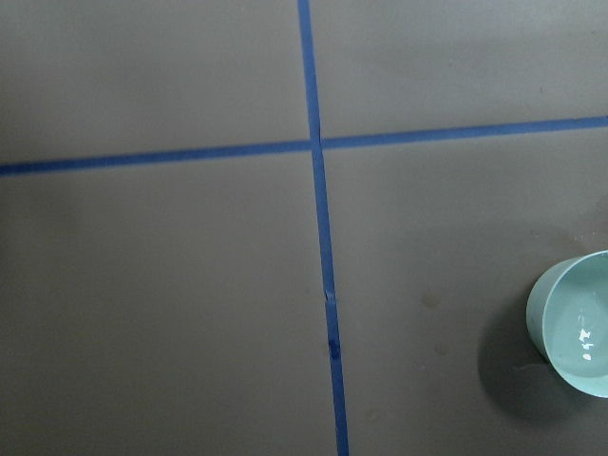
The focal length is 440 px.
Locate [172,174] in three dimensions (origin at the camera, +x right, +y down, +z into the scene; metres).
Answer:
(-0.111, -0.048, 0.373)

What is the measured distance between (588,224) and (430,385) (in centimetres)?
20.1

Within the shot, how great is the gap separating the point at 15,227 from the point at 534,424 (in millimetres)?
480

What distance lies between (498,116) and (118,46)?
0.331 m

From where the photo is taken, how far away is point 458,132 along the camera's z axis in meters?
0.386

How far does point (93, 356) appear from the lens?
14.60 inches

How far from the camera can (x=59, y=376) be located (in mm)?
369

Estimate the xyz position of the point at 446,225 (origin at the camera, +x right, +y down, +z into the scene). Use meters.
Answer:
(0.125, -0.004, 0.387)

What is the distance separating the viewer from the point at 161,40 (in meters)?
0.371

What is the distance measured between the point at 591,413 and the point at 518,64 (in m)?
0.320

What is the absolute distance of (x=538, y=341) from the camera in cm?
37.2

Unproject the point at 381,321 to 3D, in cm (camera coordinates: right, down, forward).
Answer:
(6.7, 7.9, 38.4)

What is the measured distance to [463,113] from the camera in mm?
386

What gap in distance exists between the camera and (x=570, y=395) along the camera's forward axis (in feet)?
1.298

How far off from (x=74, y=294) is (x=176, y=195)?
0.118 m

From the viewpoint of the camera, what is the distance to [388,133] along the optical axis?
38.3 centimetres

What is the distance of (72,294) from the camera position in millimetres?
369

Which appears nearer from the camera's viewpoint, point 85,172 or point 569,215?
point 85,172

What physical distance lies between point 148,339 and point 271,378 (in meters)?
0.109
